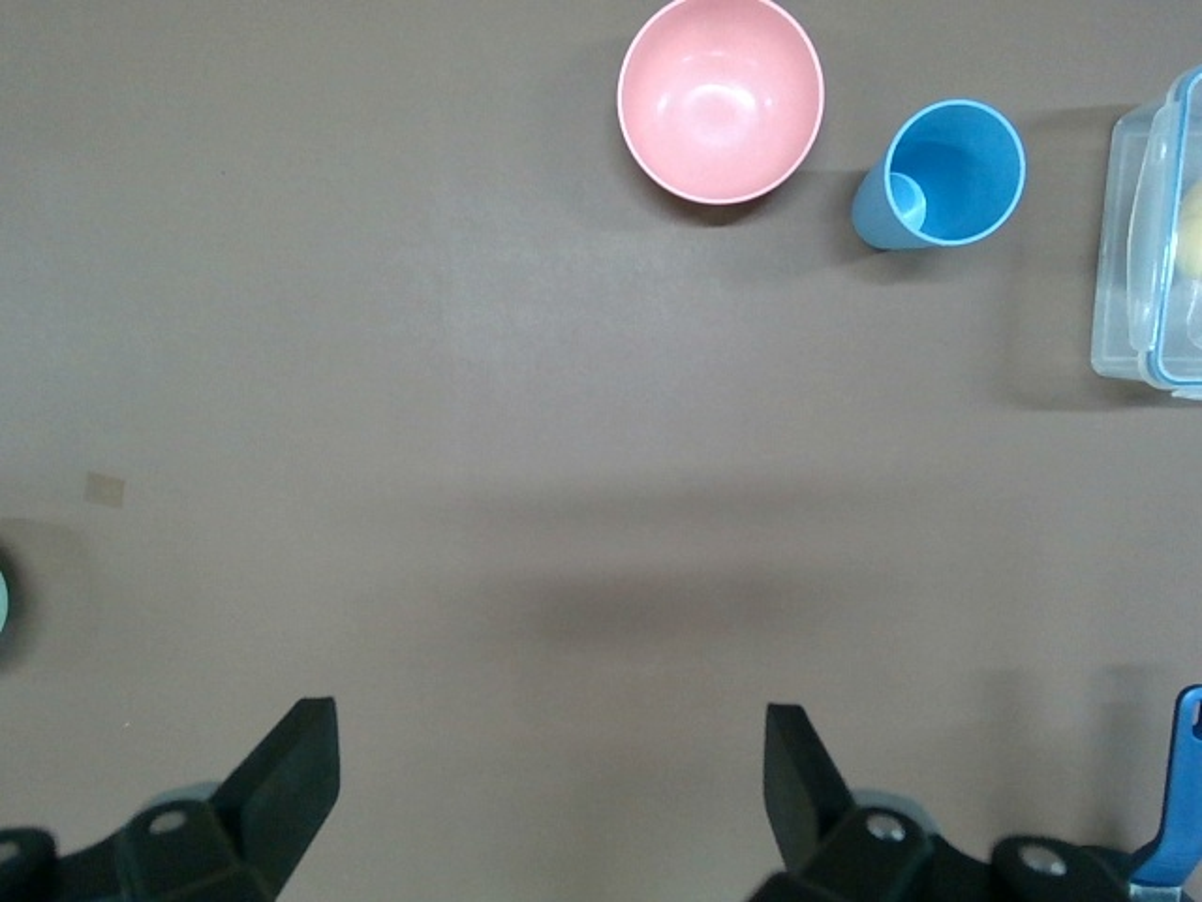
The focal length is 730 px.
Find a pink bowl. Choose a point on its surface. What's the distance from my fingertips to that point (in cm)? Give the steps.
Where the fingertips would meet: pixel (557, 718), depth ≈ 16.4 cm
Pink bowl: pixel (720, 83), depth ≈ 51.1 cm
Forward = object depth - fingertip depth = 51.1 - 16.4 = 34.7 cm
Right of the fingertips ≈ 9.2 cm
Down from the fingertips ≈ -32.2 cm
Total distance = sqrt(forward^2 + right^2 + down^2) = sqrt(34.7^2 + 9.2^2 + (-32.2)^2) = 48.2 cm
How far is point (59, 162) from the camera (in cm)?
53.6
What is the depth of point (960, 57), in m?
0.52
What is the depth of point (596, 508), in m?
0.56
